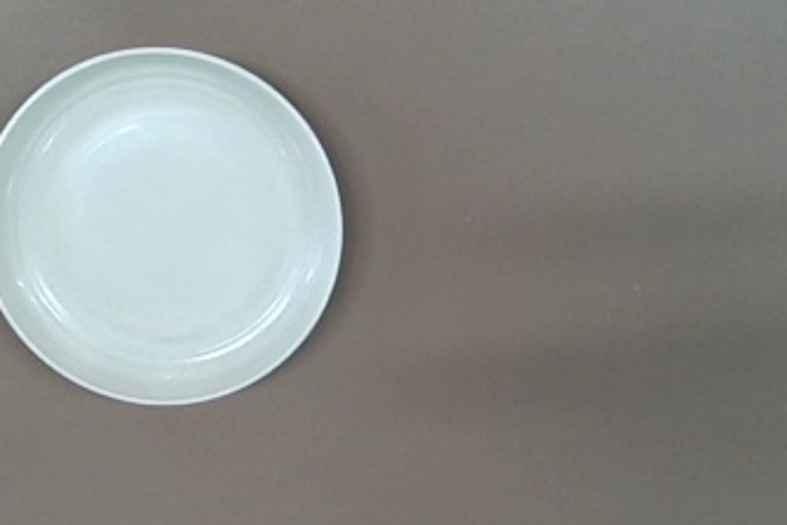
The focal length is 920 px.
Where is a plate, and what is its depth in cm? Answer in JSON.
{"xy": [159, 199], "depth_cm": 51.6}
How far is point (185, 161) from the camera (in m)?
0.51
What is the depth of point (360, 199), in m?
0.52
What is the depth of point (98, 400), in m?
0.55
